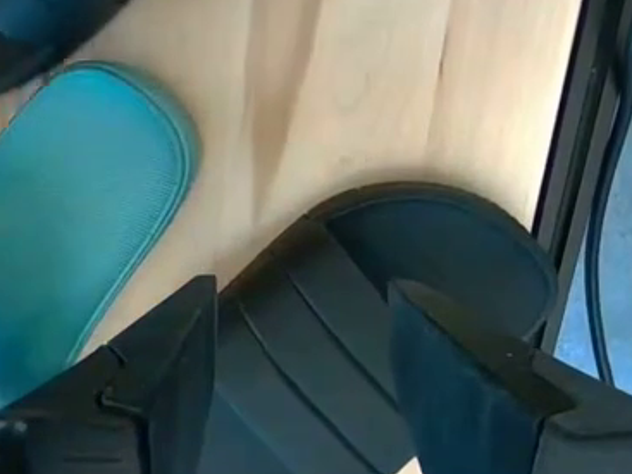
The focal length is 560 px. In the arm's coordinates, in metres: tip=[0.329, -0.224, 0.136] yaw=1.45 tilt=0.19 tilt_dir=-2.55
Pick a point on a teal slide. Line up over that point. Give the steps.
Teal slide: pixel (16, 273)
Where the gripper would land: (324, 182)
Gap right in the picture ≈ -0.138 m
Gap up in the picture ≈ -0.040 m
Picture right, in the arm's axes = (cos(yaw), sin(yaw)) = (cos(1.45), sin(1.45)) = (0.121, 0.993)
Picture up, in the arm's axes = (-sin(yaw), cos(yaw)) = (-0.993, 0.121)
Move = gap right × picture right + gap up × picture up = -0.138 × (0.121, 0.993) + (-0.040) × (-0.993, 0.121) = (0.023, -0.142) m
Target = tip + move = (0.329, -0.224) + (0.023, -0.142) = (0.352, -0.366) m
Length of the move = √(0.023² + (-0.142)²) = 0.144 m
Lined up before the move (within 0.02 m)? 0.144 ≥ 0.02, so no
